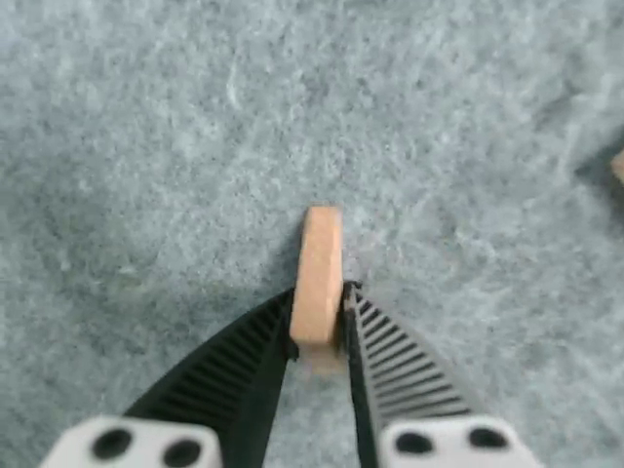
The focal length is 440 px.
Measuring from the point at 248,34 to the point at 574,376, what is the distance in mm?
121

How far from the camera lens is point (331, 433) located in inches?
5.43

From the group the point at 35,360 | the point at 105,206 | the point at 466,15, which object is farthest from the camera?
the point at 35,360

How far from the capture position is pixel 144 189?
121 millimetres

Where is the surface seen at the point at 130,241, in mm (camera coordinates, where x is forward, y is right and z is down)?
(127, -52, 2)

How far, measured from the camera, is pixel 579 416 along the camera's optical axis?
0.122 m

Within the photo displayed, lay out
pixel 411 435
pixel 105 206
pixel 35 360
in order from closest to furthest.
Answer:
pixel 411 435, pixel 105 206, pixel 35 360

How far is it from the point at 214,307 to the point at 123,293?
2.9 cm

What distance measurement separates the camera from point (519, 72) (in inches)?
3.83

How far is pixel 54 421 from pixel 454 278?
145 millimetres

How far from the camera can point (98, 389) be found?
0.484 ft

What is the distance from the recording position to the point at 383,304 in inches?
4.74

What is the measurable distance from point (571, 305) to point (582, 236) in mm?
19

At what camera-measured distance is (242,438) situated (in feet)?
0.273

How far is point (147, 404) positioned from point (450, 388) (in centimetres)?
5.9

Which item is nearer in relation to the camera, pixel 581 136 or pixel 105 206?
pixel 581 136

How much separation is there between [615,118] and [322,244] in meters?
0.072

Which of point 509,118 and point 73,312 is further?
point 73,312

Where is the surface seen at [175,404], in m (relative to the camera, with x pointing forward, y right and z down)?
(0.086, -0.026, 0.033)

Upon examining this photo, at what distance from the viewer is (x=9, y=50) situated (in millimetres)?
114

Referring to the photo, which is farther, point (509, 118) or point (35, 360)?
point (35, 360)

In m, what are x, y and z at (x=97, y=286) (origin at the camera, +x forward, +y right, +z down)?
(0.134, -0.065, 0.016)

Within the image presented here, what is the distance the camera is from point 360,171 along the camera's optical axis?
0.110 m
